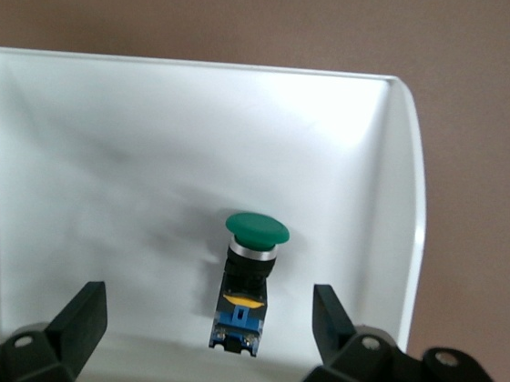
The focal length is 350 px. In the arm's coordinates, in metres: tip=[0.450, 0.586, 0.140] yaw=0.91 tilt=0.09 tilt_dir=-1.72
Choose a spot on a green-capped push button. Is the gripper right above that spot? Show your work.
Green-capped push button: pixel (259, 232)
Spot straight below the gripper: (227, 236)
Gap right in the picture ~ 0.021 m
Gap up in the picture ~ 0.011 m
Picture right, in the arm's axes = (cos(yaw), sin(yaw)) = (cos(0.91), sin(0.91)) = (0.614, 0.790)
Picture up, in the arm's axes = (-sin(yaw), cos(yaw)) = (-0.790, 0.614)
Move = gap right * picture right + gap up * picture up = 0.021 * (0.614, 0.790) + 0.011 * (-0.790, 0.614) = (0.004, 0.023) m
New position = tip + move = (0.450, 0.586) + (0.004, 0.023) = (0.454, 0.609) m
Distance to move = sqrt(0.004**2 + 0.023**2) = 0.023 m
Lined up (within 0.02 m)? 0.023 >= 0.02, so no
